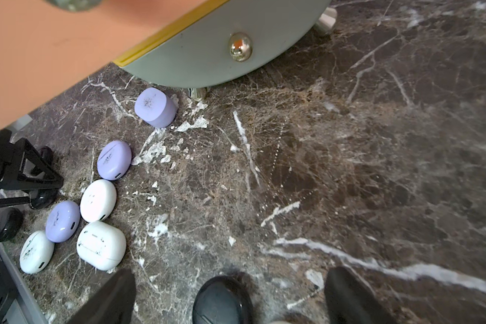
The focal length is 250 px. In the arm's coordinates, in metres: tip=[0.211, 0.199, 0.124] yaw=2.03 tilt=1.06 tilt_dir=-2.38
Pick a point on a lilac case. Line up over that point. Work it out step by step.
Lilac case: at (64, 217)
Spot straight below the gripper: (300, 290)
Error right in the picture ~ -0.282 m
Error up in the picture ~ 0.073 m
Picture right, in the arm's axes = (cos(yaw), sin(yaw)) = (cos(2.03), sin(2.03)) = (-0.443, 0.896)
Picture up, in the arm's axes = (-sin(yaw), cos(yaw)) = (-0.896, -0.443)
Move = error right * picture right + error up * picture up = -0.282 * (-0.443, 0.896) + 0.073 * (-0.896, -0.443) = (0.060, -0.285) m
Target = tip + move = (0.211, 0.199) + (0.060, -0.285) = (0.271, -0.086) m
Length of the move = sqrt(0.060**2 + (-0.285)**2) = 0.291 m
Lined up before the move (within 0.02 m)? 0.291 >= 0.02, so no
